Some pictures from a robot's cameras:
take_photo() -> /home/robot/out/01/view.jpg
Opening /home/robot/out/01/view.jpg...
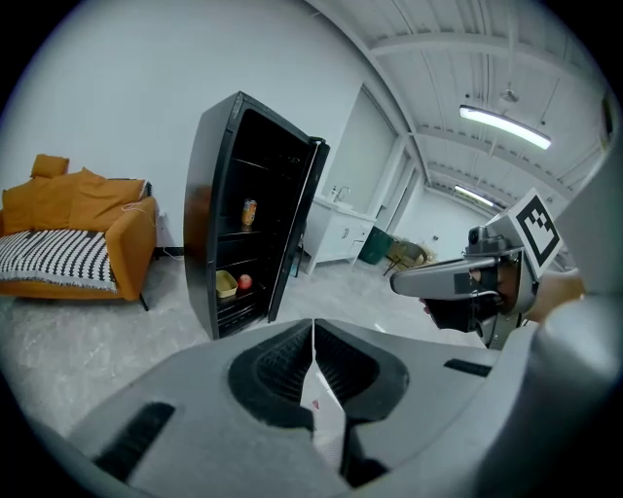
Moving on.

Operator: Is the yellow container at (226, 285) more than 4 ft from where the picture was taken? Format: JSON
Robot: {"estimate": false}
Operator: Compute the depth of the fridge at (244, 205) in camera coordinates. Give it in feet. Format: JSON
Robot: {"estimate_ft": 2.1}
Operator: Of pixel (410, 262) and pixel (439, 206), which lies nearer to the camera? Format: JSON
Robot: {"estimate": "pixel (410, 262)"}
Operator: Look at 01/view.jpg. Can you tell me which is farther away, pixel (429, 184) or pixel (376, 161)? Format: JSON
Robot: {"estimate": "pixel (429, 184)"}
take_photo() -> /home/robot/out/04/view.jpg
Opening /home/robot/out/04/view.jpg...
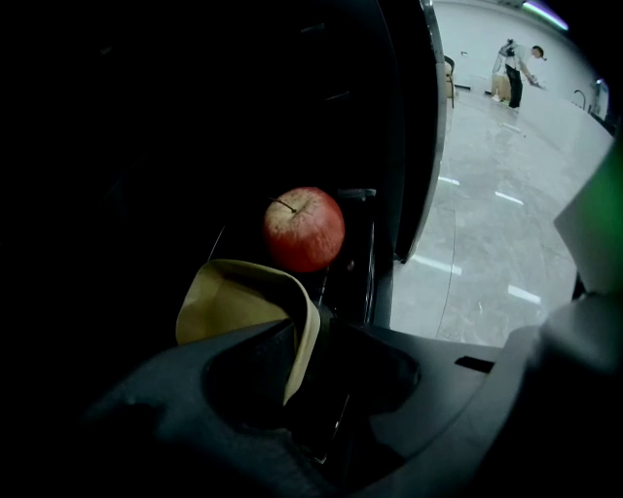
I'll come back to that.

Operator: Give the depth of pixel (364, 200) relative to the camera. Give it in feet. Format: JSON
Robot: {"estimate_ft": 0.6}
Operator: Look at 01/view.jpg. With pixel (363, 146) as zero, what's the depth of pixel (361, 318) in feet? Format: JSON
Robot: {"estimate_ft": -2.5}
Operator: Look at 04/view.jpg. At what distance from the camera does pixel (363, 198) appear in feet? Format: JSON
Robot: {"estimate_ft": 0.6}
